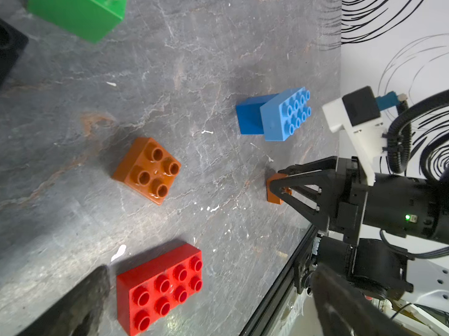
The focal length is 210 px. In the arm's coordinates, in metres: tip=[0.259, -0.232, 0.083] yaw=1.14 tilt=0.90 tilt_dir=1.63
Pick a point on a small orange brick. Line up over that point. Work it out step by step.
Small orange brick: pixel (148, 169)
Going straight down, the gripper lands at: (129, 226)
Offset right in the image: about 0.004 m
Offset up in the image: about 0.039 m
Image right, in the arm's axes = (cos(yaw), sin(yaw)) = (cos(1.14), sin(1.14)) = (0.418, 0.909)
Image up, in the arm's axes = (-sin(yaw), cos(yaw)) = (-0.909, 0.418)
Move = offset right * image right + offset up * image up = 0.004 * (0.418, 0.909) + 0.039 * (-0.909, 0.418) = (-0.034, 0.020) m
Goal = tip + move = (0.259, -0.232) + (-0.034, 0.020) = (0.225, -0.212) m
Distance to move = sqrt((-0.034)^2 + 0.020^2) = 0.039 m
Lined up to begin with (within 0.02 m)? 0.039 >= 0.02, so no
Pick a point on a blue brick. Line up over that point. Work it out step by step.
Blue brick: pixel (286, 111)
Going straight down, the gripper lands at: (129, 226)
Offset right in the image: about 0.114 m
Offset up in the image: about 0.079 m
Image right, in the arm's axes = (cos(yaw), sin(yaw)) = (cos(1.14), sin(1.14)) = (0.418, 0.909)
Image up, in the arm's axes = (-sin(yaw), cos(yaw)) = (-0.909, 0.418)
Move = offset right * image right + offset up * image up = 0.114 * (0.418, 0.909) + 0.079 * (-0.909, 0.418) = (-0.024, 0.137) m
Goal = tip + move = (0.259, -0.232) + (-0.024, 0.137) = (0.235, -0.095) m
Distance to move = sqrt((-0.024)^2 + 0.137^2) = 0.139 m
Lined up to begin with (within 0.02 m)? 0.139 >= 0.02, so no
